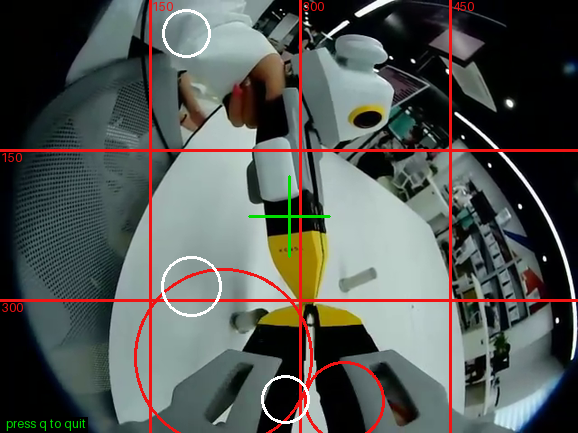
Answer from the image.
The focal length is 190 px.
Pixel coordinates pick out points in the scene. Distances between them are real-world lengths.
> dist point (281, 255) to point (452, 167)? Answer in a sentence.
The vector from point (281, 255) to point (452, 167) has a length of 5.995 m.
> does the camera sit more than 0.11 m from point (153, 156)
yes
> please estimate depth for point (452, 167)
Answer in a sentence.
Measured from the camera, point (452, 167) is 3.991 m away.
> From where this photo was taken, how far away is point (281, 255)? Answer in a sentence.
The depth of point (281, 255) is 0.102 m.
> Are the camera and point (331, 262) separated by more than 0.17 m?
yes
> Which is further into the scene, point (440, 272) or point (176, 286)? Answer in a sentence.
Of the two, point (440, 272) and point (176, 286), the farther is point (440, 272).
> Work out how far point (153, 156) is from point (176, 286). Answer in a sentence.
Point (153, 156) and point (176, 286) are 0.183 m apart.
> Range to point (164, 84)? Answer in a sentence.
Point (164, 84) lies at roughly 0.156 m from the camera.
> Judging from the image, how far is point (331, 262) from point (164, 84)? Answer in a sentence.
Going straight from point (331, 262) to point (164, 84) covers 0.386 m.
